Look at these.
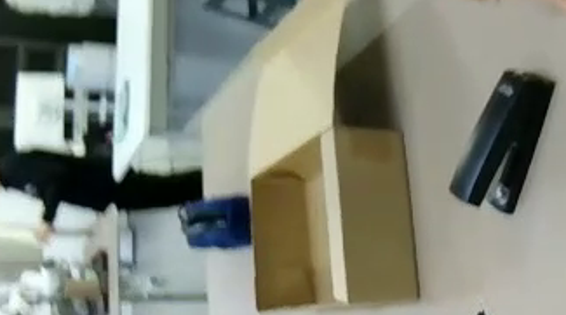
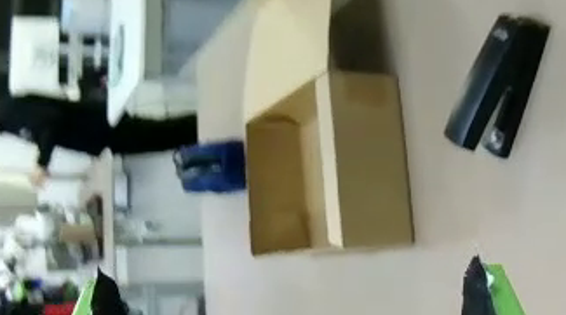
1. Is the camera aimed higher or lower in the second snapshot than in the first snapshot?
lower
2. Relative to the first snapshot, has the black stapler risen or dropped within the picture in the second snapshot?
risen
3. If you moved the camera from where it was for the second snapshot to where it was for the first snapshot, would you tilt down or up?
up
